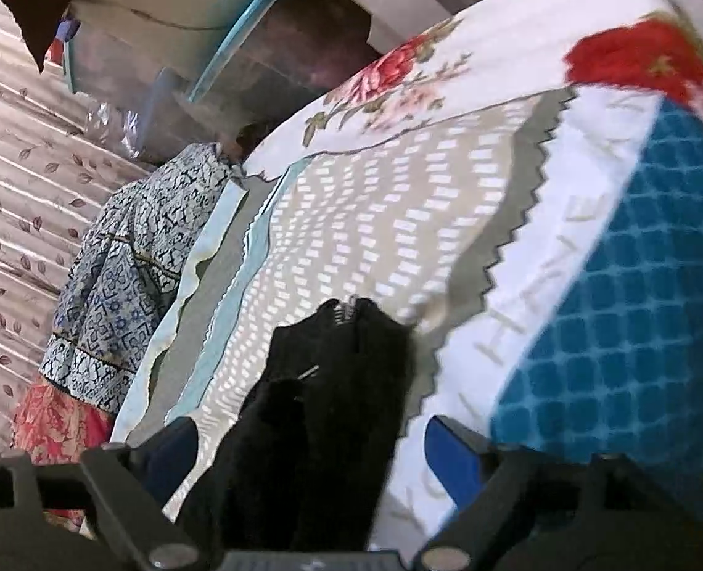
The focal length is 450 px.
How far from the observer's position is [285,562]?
0.174 ft

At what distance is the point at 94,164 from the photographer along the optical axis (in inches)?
45.72

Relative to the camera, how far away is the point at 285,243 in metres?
0.337

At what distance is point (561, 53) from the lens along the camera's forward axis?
171 mm

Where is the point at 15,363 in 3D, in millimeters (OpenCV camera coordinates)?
(-993, 219, 1085)

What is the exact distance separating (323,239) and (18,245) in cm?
122.9

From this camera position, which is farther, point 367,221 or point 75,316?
point 75,316

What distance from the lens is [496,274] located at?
0.146 metres

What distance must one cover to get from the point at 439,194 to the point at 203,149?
0.572 meters

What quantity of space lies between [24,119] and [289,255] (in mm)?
1244

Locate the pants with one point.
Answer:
(319, 412)

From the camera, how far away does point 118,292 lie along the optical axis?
68.7cm

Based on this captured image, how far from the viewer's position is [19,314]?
108.7 cm

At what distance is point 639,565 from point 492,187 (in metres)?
0.143

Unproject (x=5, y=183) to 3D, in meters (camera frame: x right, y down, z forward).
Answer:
(-0.985, -0.318, 1.031)

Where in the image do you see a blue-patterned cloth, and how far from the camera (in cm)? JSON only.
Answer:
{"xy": [135, 283], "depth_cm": 68.7}

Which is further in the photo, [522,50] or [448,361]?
[522,50]

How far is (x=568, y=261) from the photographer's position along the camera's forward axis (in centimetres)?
12.4
